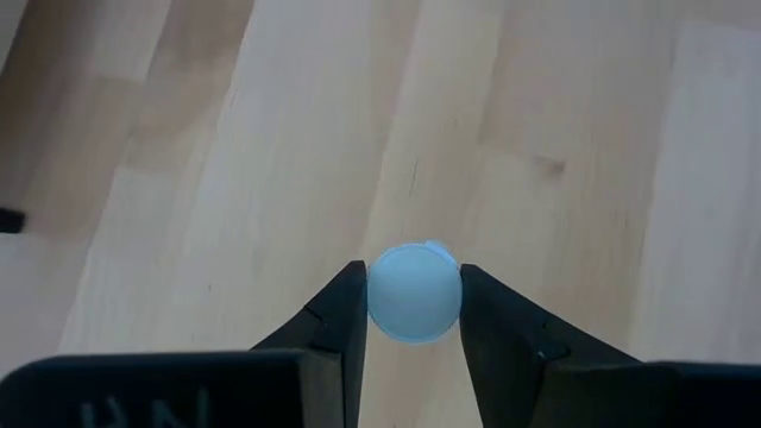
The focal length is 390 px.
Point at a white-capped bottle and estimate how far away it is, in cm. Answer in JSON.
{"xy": [414, 293], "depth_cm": 10.1}
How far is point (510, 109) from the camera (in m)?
0.205
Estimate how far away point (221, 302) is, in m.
0.197
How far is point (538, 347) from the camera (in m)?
0.062
